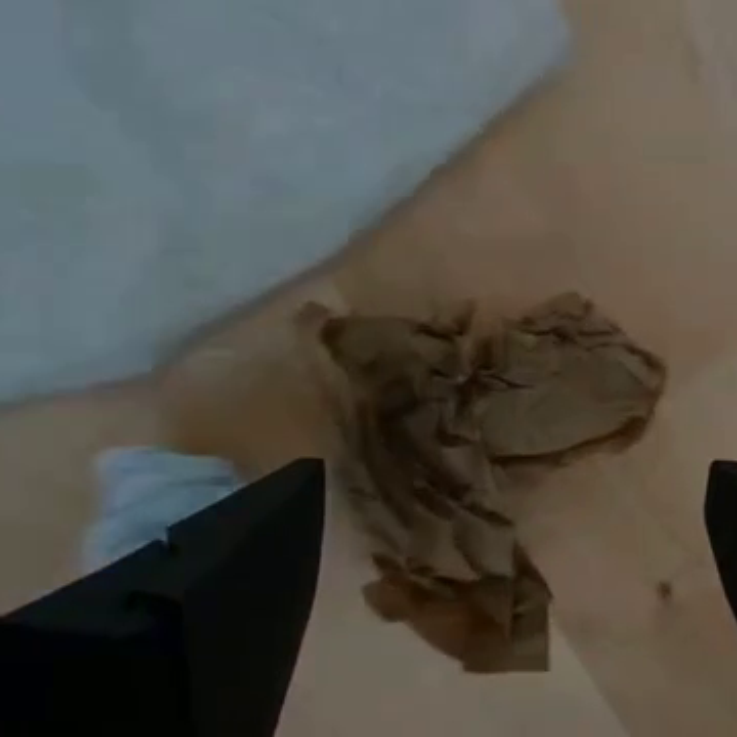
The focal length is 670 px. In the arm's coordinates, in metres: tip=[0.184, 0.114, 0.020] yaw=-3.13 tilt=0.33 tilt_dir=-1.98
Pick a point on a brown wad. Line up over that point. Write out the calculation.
Brown wad: at (478, 439)
Spot straight below the gripper: (497, 466)
Error right in the image ≈ -0.004 m
Error up in the image ≈ 0.005 m
Image right, in the arm's axes = (cos(yaw), sin(yaw)) = (cos(-3.13), sin(-3.13)) = (-1.000, -0.012)
Image up, in the arm's axes = (-sin(yaw), cos(yaw)) = (0.012, -1.000)
Move = error right × image right + error up × image up = -0.004 × (-1.000, -0.012) + 0.005 × (0.012, -1.000) = (0.004, -0.005) m
New position = tip + move = (0.184, 0.114) + (0.004, -0.005) = (0.188, 0.109) m
Length of the move = √(0.004² + (-0.005)²) = 0.006 m
Lined up to begin with (within 0.02 m)? 0.006 < 0.02, so yes
